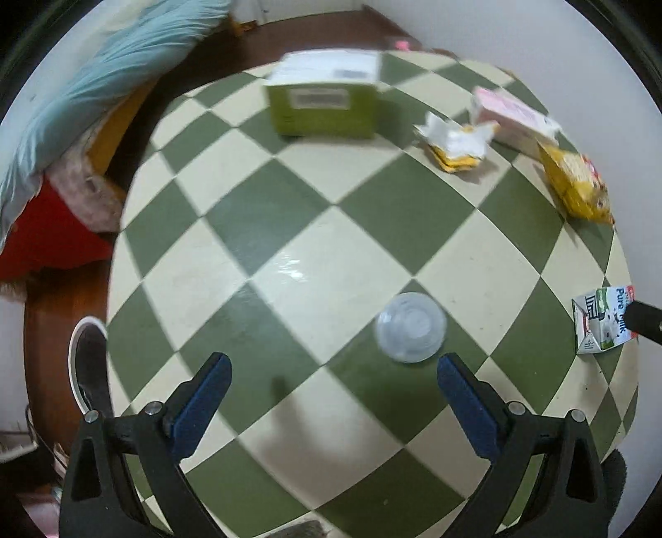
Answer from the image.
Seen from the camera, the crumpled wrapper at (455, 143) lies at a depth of 164 mm.
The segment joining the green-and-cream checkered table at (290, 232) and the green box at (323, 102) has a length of 100 mm.
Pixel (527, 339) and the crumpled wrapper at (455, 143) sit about 157 mm from each other.
